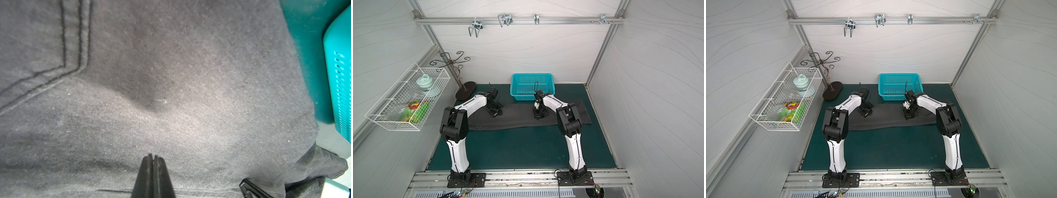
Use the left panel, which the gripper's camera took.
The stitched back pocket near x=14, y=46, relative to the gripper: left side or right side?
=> Left.
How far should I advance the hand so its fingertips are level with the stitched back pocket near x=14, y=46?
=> 0.8 cm.
